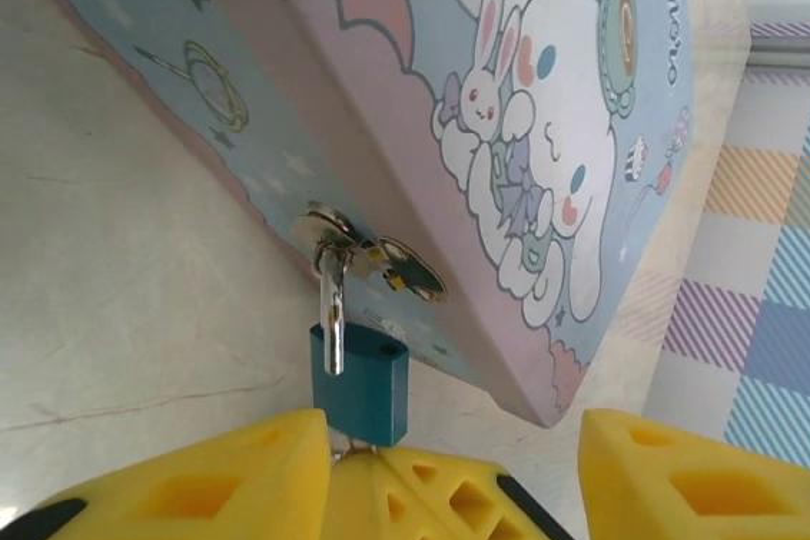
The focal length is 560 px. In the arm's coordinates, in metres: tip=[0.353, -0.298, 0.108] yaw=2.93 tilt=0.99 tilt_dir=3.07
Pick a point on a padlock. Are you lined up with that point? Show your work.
Padlock: at (359, 383)
Where the gripper would land if lowered straight down: (165, 309)
Error right in the picture ≈ 0.015 m
Error up in the picture ≈ -0.011 m
Picture right, in the arm's axes = (cos(yaw), sin(yaw)) = (cos(2.93), sin(2.93)) = (-0.978, 0.210)
Picture up, in the arm's axes = (-sin(yaw), cos(yaw)) = (-0.210, -0.978)
Move = error right × picture right + error up × picture up = 0.015 × (-0.978, 0.210) + (-0.011) × (-0.210, -0.978) = (-0.012, 0.014) m
Goal = tip + move = (0.353, -0.298) + (-0.012, 0.014) = (0.341, -0.284) m
Distance to move = √((-0.012)² + 0.014²) = 0.018 m
Lined up (within 0.02 m)? 0.018 < 0.02, so yes
